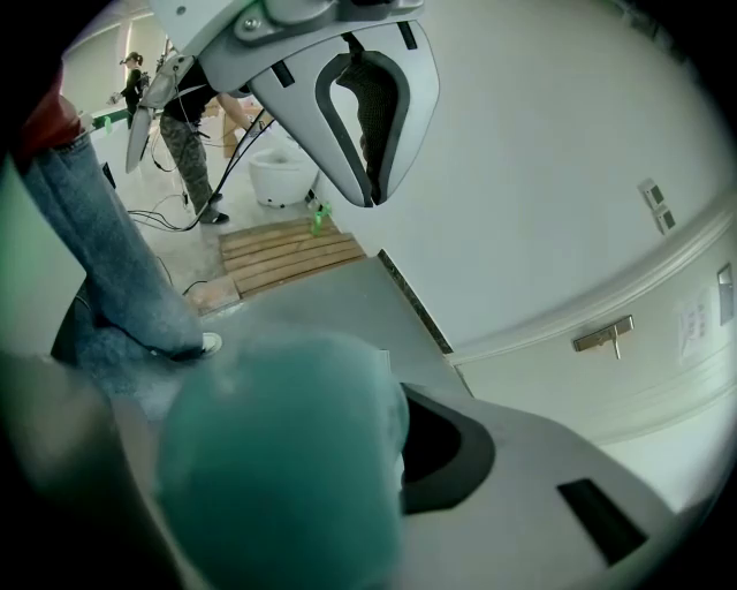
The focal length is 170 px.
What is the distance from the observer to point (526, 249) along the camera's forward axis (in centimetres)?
74.4

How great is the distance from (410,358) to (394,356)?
0.14 meters

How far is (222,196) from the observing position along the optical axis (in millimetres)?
1524

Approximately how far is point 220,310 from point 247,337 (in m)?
0.23

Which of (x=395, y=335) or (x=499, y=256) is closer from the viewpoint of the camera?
(x=499, y=256)

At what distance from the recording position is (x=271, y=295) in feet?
3.35

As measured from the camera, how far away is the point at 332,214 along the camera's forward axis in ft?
6.16

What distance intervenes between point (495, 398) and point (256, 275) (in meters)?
2.11

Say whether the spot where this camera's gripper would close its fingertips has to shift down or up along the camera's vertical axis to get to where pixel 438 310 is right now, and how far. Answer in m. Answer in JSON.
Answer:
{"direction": "down", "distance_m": 0.071}

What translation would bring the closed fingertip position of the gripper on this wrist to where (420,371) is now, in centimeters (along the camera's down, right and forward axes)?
(53.2, 39.1, 113.2)

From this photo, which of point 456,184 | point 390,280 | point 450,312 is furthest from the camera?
point 390,280

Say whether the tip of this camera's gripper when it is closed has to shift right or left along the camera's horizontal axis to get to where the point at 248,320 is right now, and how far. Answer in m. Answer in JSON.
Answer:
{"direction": "left", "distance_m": 0.701}

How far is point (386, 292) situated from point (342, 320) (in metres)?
0.47

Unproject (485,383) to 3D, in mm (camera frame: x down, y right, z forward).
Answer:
(722, 940, 1187)

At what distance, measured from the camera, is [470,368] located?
1.26 meters

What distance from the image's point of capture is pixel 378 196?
0.11 meters

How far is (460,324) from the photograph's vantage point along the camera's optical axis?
3.992ft

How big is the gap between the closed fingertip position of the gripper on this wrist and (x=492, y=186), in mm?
1134

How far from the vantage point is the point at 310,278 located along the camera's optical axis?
119.9 centimetres

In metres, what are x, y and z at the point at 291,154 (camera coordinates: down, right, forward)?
(-1.580, -0.885, 1.561)

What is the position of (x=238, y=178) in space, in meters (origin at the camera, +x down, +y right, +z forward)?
(-1.572, -1.767, 1.755)

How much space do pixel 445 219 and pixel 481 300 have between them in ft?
1.91

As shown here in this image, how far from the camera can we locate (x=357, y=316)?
1.21 metres

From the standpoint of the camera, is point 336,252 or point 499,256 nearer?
point 499,256

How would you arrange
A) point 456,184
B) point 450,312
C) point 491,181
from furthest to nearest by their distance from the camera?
point 450,312
point 456,184
point 491,181

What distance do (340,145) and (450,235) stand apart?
1149mm

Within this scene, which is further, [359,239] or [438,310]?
[359,239]
